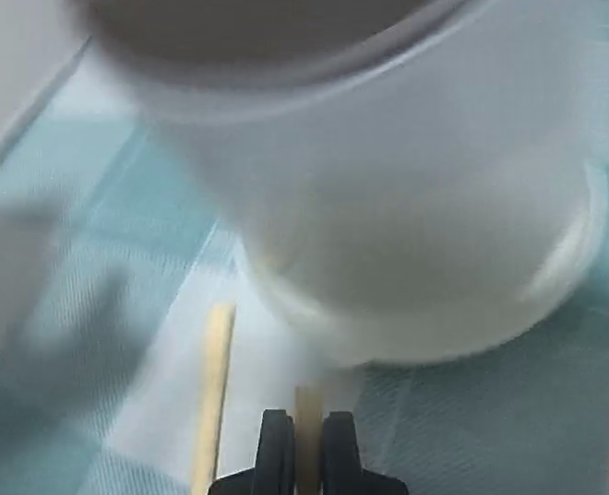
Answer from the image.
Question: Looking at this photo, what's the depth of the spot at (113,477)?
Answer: 16.5 centimetres

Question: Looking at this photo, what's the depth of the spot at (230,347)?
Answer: 18.0 centimetres

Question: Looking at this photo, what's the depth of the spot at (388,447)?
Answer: 14.8 centimetres

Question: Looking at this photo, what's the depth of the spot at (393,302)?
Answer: 13.8 centimetres

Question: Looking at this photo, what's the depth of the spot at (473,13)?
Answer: 7.3 centimetres

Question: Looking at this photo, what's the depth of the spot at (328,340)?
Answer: 16.5 centimetres

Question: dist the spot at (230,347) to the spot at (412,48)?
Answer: 12.7 centimetres

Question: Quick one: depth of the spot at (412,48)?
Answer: 7.5 centimetres

